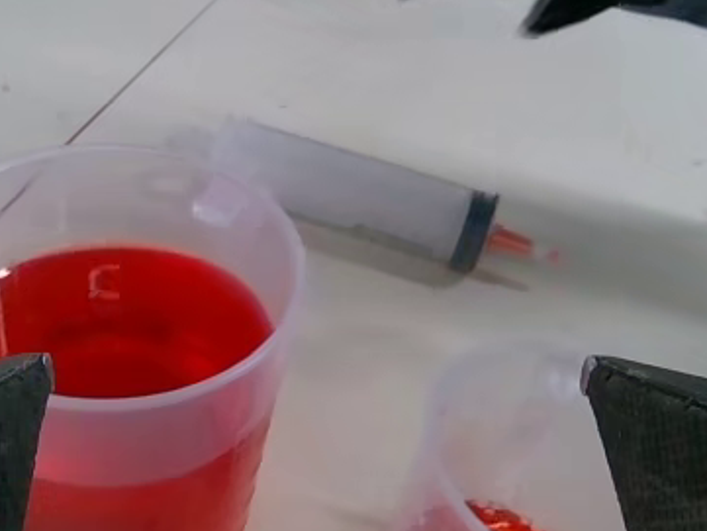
Input: Can you tell if the point at <400, 247> is more than 30 in away from the camera? (yes/no)
Output: no
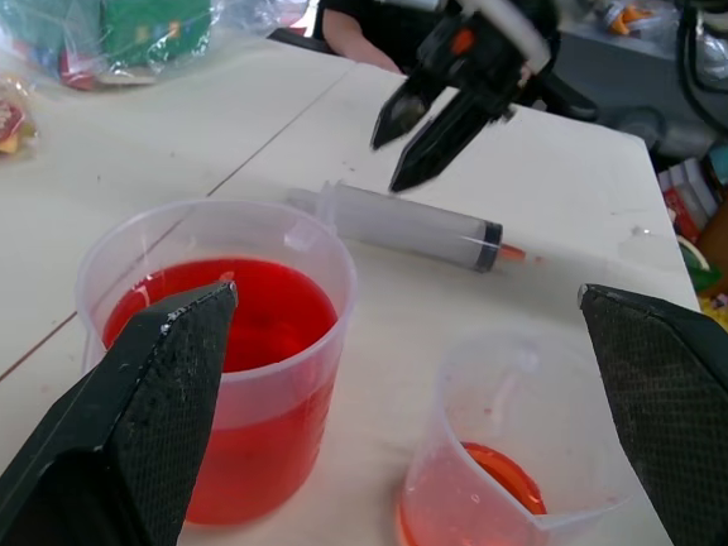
Input: Can you tell if the point at <15, 120> is more than 20 in away from the camera? (yes/no)
Output: no
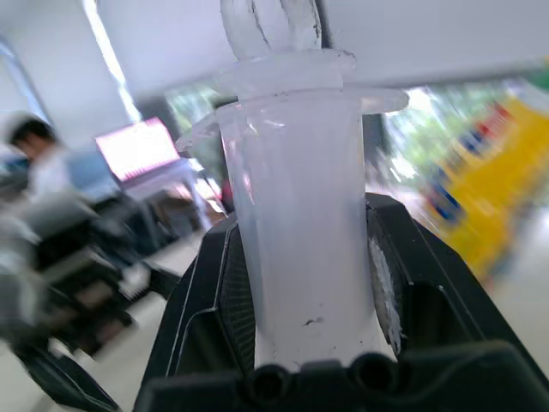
Input: Can you tell if the point at <238, 240> is more than 7 in away from the camera? (yes/no)
Output: no
